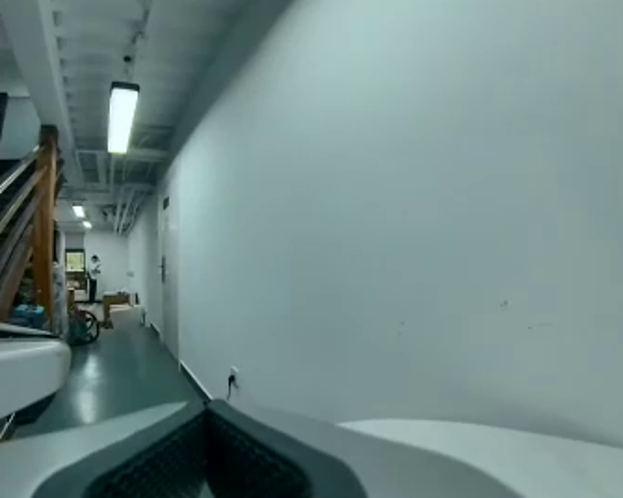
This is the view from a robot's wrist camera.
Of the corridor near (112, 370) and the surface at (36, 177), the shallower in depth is the surface at (36, 177).
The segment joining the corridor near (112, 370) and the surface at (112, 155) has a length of 244 centimeters.
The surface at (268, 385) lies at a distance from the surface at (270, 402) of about 8 centimeters.
